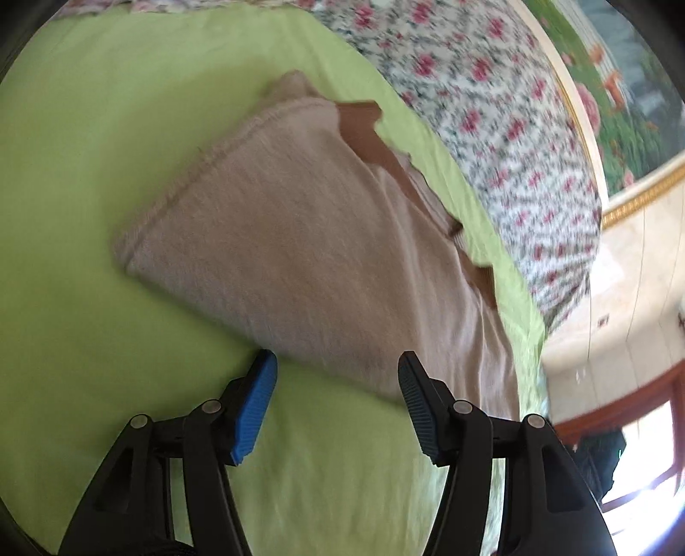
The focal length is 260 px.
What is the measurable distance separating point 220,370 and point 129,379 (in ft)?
0.131

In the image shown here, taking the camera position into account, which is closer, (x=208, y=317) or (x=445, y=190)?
(x=208, y=317)

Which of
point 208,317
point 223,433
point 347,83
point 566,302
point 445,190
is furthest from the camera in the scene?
point 566,302

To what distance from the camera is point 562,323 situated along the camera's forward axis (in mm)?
749

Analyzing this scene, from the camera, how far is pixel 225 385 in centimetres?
9.7

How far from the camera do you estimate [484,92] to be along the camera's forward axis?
33.1 cm

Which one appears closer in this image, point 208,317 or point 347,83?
point 208,317

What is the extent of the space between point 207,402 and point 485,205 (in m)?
0.622

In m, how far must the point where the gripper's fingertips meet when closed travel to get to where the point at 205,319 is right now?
0.068

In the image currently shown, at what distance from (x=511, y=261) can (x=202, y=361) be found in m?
0.716

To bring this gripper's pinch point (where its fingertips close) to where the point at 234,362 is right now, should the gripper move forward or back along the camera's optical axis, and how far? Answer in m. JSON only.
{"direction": "back", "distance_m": 0.028}

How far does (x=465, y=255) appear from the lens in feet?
1.271

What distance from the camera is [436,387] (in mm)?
90

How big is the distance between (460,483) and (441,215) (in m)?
0.372

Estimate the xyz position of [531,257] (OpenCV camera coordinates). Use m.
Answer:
(0.550, -0.082, 0.609)

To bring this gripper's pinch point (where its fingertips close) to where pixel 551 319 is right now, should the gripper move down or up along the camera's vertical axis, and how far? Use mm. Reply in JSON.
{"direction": "down", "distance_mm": 93}

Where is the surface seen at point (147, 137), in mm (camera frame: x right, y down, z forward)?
(-108, -83, 100)

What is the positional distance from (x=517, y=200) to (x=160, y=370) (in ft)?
2.237

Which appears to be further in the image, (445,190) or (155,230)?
(445,190)

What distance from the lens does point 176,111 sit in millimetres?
117

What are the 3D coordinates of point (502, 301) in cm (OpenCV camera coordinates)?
(36.0, 3.4, 50.5)

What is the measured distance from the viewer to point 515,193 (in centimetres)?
48.2

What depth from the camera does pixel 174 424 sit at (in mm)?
65

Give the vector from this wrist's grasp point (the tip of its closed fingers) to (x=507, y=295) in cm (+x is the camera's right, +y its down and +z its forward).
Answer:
(38.5, -1.2, 39.1)

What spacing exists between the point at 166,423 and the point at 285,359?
64mm

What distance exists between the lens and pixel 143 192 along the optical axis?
9.4 cm

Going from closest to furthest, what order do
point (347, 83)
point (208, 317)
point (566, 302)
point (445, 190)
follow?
point (208, 317), point (347, 83), point (445, 190), point (566, 302)
